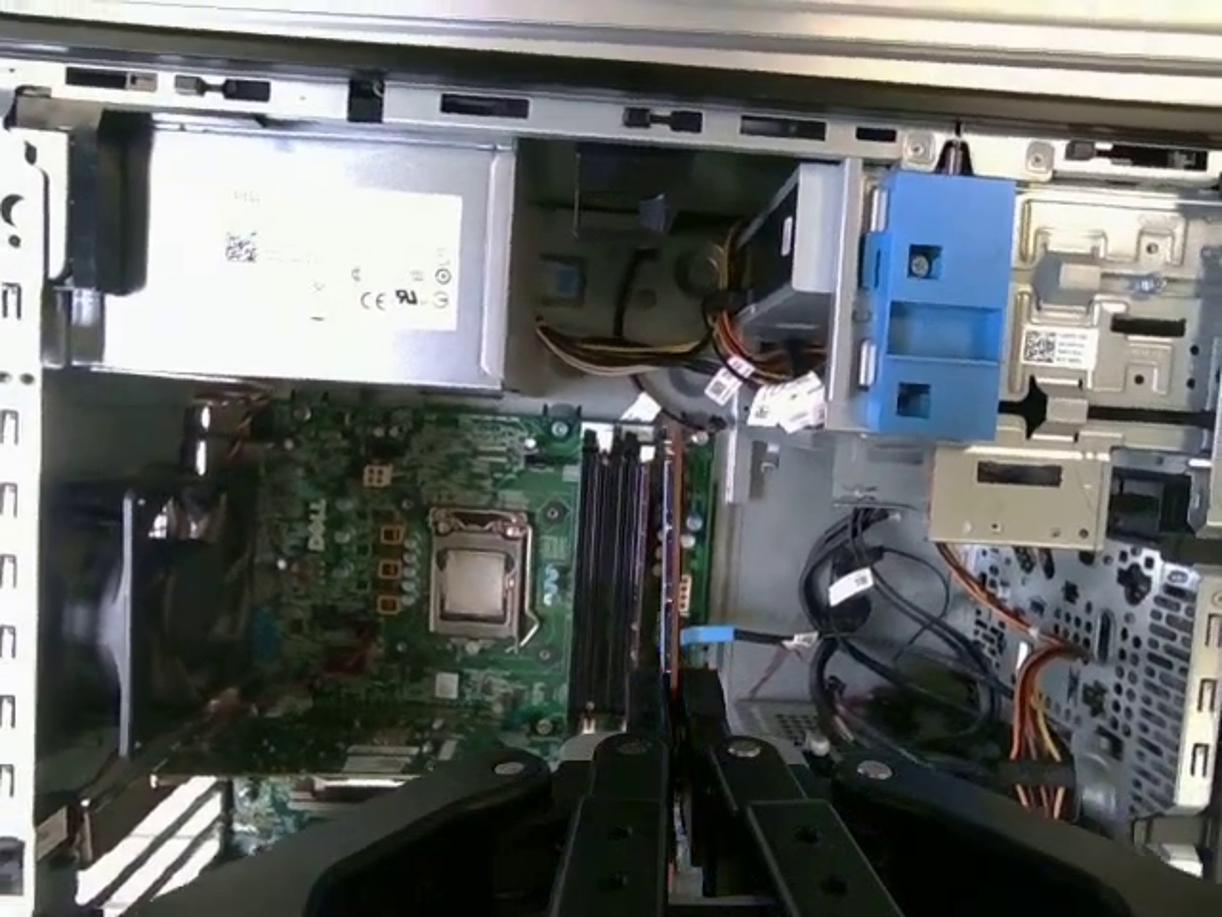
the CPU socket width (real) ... 5.0 centimeters
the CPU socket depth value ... 38.9 centimeters
